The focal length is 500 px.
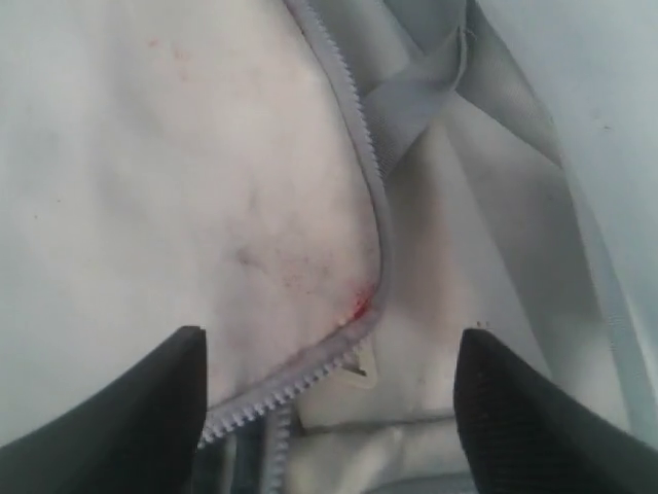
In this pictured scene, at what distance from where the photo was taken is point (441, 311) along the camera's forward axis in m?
0.22

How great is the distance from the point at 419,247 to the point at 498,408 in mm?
135

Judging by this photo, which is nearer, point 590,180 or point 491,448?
point 491,448

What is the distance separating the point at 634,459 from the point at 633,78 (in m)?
0.21

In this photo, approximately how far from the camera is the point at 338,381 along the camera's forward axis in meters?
0.22

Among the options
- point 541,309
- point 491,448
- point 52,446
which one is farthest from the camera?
point 541,309

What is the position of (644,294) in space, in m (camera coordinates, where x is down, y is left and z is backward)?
(0.029, -0.132, -0.213)

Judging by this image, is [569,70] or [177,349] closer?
[177,349]

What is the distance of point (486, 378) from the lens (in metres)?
0.10

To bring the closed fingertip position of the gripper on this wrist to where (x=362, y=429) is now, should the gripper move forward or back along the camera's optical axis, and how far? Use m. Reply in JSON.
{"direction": "forward", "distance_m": 0.102}

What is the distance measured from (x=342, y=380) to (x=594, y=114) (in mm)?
165

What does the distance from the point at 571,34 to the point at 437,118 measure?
75 millimetres

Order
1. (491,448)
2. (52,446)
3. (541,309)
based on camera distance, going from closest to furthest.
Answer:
1. (52,446)
2. (491,448)
3. (541,309)

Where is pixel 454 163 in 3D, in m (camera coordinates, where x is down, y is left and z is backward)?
(-0.028, -0.059, -0.234)

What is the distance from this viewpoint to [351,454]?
0.22m

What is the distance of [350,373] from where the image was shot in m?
0.22

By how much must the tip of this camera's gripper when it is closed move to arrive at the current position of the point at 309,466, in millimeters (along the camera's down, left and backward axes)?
(73, 9, -102)

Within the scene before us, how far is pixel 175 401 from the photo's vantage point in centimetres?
9.3

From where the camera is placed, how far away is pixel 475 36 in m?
0.24

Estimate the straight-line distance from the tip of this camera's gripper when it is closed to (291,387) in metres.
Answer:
0.05

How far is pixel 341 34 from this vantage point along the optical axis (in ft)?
0.82

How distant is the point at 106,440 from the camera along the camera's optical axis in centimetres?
7.0

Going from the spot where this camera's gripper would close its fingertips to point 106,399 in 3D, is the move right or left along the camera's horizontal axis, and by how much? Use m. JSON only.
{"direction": "left", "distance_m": 0.037}

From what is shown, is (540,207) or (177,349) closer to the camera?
(177,349)

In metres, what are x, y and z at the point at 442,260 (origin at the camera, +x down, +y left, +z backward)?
(0.016, -0.051, -0.224)

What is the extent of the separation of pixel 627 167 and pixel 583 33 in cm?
6.7

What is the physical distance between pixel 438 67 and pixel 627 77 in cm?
8.5
